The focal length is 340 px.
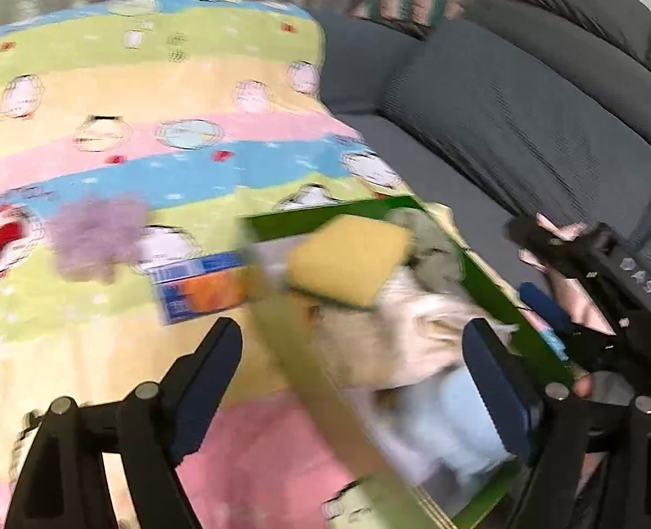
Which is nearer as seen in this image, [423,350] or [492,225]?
[423,350]

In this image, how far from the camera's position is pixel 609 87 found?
0.489 metres

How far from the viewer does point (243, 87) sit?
0.552 metres

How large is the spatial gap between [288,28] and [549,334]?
27.66 inches

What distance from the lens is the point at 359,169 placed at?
536mm

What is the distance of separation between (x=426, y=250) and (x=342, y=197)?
23.1 centimetres

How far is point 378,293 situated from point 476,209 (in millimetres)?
455

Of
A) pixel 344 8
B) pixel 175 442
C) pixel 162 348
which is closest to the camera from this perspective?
pixel 175 442

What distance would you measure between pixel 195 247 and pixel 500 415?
31.4 centimetres

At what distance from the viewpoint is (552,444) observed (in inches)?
2.08

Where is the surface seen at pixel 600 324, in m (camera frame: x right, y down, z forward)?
(0.386, 0.098, 0.354)

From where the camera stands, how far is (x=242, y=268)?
0.264m

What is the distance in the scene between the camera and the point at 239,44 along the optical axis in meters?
0.508

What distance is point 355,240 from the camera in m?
0.244

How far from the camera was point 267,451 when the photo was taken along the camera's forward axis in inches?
8.29

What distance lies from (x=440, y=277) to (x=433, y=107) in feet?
1.923

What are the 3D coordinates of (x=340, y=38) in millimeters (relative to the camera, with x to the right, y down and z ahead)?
(24, -508, 634)

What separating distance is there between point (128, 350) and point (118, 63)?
47.2cm

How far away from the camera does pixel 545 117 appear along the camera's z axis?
54.5 centimetres

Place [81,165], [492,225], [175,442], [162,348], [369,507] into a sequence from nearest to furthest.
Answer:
1. [175,442]
2. [369,507]
3. [162,348]
4. [81,165]
5. [492,225]

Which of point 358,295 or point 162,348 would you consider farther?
point 162,348

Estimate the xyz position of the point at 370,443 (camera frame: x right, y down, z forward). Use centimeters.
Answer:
(2.3, 10.0, 16.7)

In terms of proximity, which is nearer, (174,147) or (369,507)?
(369,507)
